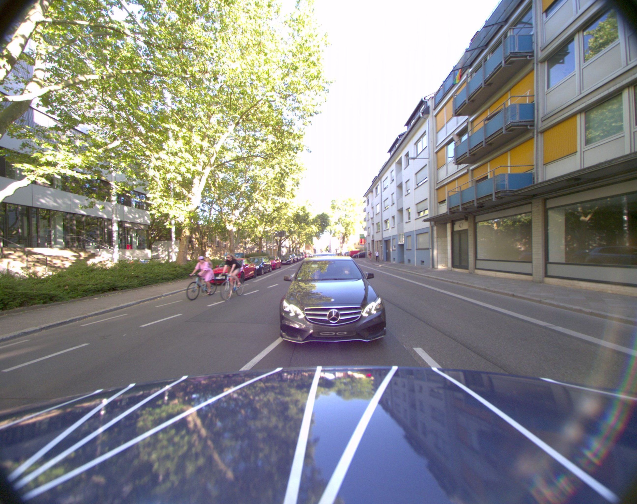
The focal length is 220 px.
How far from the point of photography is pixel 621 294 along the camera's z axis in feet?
21.6

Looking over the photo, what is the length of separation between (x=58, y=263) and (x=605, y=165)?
25.5m

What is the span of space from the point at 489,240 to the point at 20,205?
31340mm

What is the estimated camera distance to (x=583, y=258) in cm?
1274

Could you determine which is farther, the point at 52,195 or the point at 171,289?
the point at 52,195

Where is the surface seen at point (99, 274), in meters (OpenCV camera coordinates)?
(-9.68, 0.87, 9.84)

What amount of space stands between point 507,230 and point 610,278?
6.54 meters

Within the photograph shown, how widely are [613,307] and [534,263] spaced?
366 cm

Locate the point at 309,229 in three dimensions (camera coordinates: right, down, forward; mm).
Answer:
(-3116, -7144, 64779)

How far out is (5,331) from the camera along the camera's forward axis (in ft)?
17.7

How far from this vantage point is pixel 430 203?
17.2m

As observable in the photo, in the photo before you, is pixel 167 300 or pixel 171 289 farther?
pixel 171 289

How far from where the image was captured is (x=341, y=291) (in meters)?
4.29

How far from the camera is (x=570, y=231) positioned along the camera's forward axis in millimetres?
12709

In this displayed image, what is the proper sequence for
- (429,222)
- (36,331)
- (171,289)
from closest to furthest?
(36,331) < (171,289) < (429,222)

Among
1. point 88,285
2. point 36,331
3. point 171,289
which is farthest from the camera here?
point 171,289

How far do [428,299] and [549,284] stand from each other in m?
5.09

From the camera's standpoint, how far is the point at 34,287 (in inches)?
319

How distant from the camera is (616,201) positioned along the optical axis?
6756 mm

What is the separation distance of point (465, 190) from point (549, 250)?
244 inches

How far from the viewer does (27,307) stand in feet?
22.1

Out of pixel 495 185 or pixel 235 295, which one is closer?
pixel 235 295

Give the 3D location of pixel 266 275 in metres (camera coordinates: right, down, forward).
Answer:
(-4.41, 1.67, 18.40)
